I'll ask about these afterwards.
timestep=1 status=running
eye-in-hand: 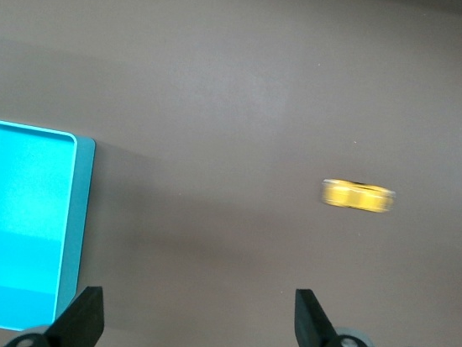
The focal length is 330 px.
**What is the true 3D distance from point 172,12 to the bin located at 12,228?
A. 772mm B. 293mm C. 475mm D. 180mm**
C. 475mm

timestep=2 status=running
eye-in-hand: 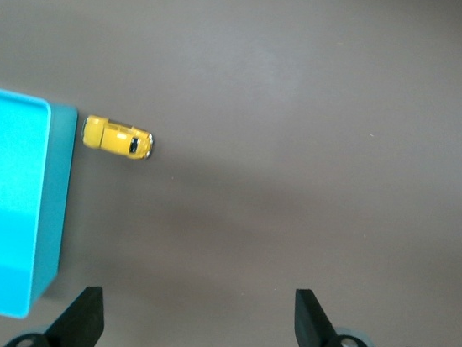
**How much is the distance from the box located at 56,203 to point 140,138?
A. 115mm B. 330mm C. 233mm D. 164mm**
D. 164mm

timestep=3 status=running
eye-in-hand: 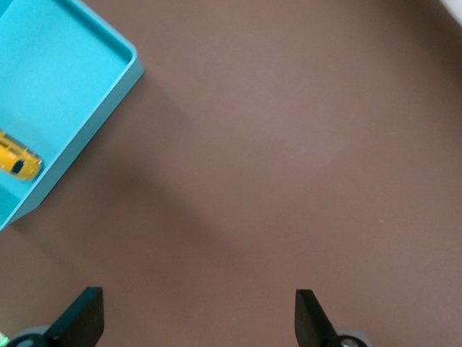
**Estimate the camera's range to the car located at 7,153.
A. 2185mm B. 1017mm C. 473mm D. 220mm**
C. 473mm

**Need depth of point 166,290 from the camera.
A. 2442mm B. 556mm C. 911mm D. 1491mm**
B. 556mm

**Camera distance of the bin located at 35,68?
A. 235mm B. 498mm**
B. 498mm

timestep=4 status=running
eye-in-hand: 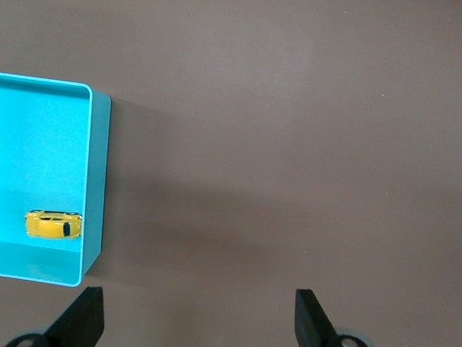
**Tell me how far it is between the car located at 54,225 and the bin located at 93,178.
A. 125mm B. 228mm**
A. 125mm

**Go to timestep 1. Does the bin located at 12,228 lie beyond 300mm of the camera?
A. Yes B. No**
A. Yes

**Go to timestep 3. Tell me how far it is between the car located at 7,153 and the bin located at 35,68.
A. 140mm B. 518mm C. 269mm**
A. 140mm

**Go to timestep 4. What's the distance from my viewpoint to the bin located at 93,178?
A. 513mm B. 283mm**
A. 513mm

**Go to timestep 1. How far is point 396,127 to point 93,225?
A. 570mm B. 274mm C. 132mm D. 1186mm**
A. 570mm

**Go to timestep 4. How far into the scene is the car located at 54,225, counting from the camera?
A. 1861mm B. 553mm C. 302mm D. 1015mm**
B. 553mm

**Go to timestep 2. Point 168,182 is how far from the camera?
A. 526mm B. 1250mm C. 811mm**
A. 526mm

